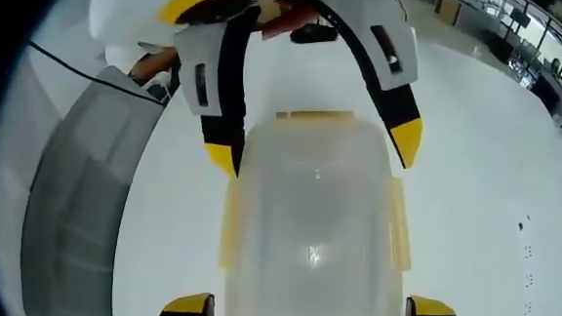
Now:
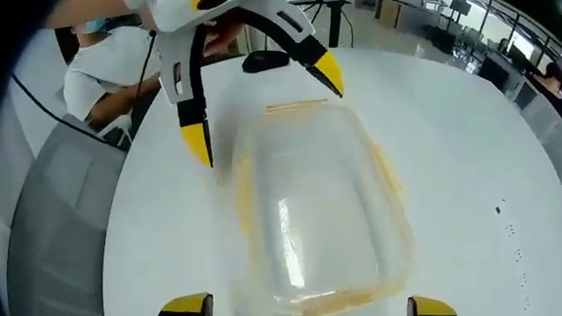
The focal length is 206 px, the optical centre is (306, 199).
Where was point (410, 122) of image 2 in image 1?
[449, 115]
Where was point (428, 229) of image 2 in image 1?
[445, 226]
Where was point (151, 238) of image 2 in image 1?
[175, 183]
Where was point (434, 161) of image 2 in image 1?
[467, 159]
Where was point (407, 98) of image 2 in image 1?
[451, 91]
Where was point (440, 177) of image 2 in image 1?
[469, 177]
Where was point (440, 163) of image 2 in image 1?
[472, 163]
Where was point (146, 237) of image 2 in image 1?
[170, 181]
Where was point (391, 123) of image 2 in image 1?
[430, 112]
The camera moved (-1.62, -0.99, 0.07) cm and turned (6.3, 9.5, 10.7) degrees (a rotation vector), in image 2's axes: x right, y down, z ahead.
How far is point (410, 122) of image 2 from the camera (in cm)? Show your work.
Same point in image 1: (449, 115)
Lens distortion: too large to triangulate
Depth by eye ≈ 28.7 cm
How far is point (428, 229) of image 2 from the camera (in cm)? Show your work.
Same point in image 1: (445, 226)
Lens distortion: too large to triangulate
Depth by eye ≈ 20.3 cm
